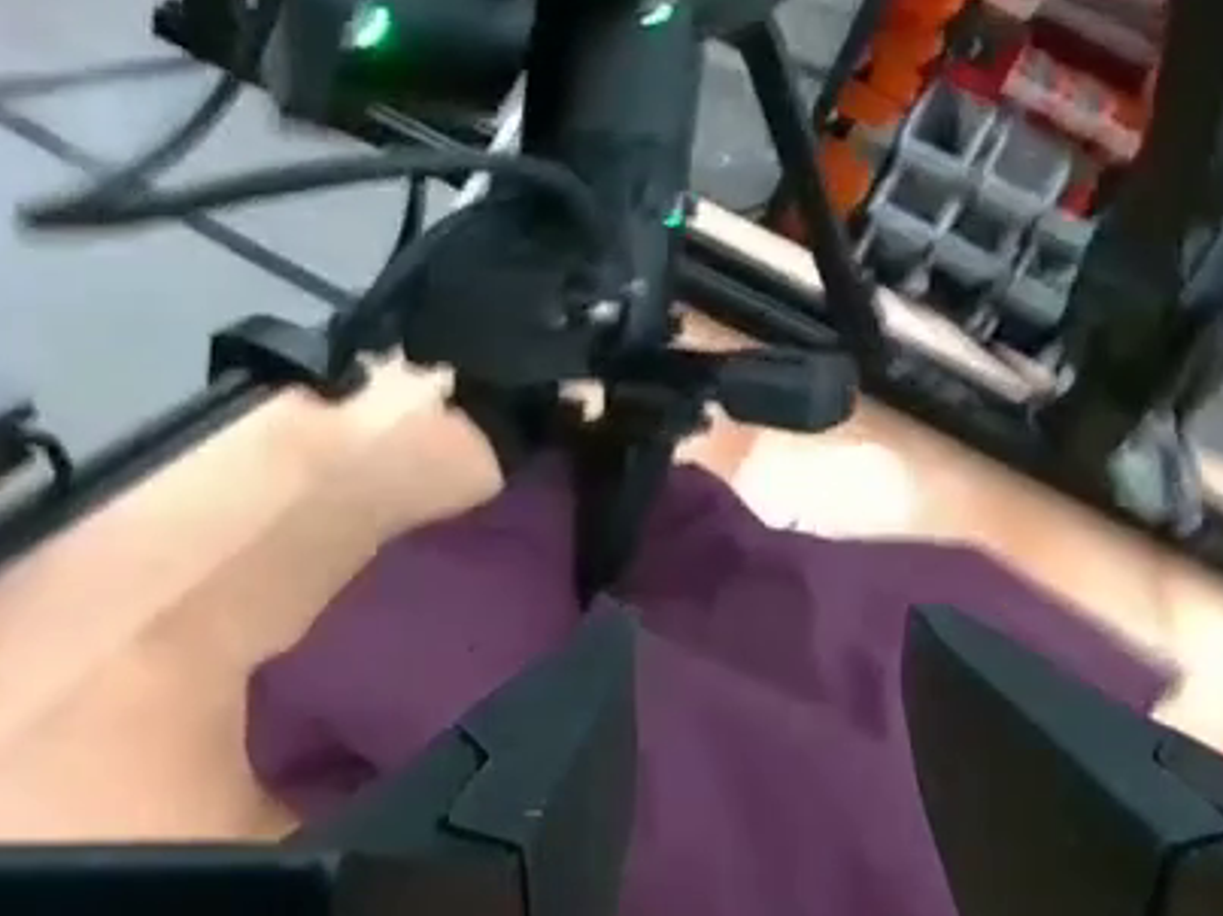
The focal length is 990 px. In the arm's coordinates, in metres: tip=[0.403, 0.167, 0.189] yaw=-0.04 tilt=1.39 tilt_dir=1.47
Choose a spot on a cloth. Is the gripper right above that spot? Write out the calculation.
Cloth: pixel (729, 729)
Spot straight below the gripper: below the picture
Offset right in the picture: about 0.057 m
Offset up in the picture: about 0.135 m
Picture right, in the arm's axes = (cos(yaw), sin(yaw)) = (cos(-0.04), sin(-0.04)) = (0.999, -0.040)
Picture up, in the arm's axes = (-sin(yaw), cos(yaw)) = (0.040, 0.999)
Move = offset right * picture right + offset up * picture up = 0.057 * (0.999, -0.040) + 0.135 * (0.040, 0.999) = (0.062, 0.133) m
Target = tip + move = (0.403, 0.167) + (0.062, 0.133) = (0.465, 0.300) m
Length of the move = sqrt(0.062^2 + 0.133^2) = 0.147 m
Lined up (within 0.02 m)? 0.147 >= 0.02, so no
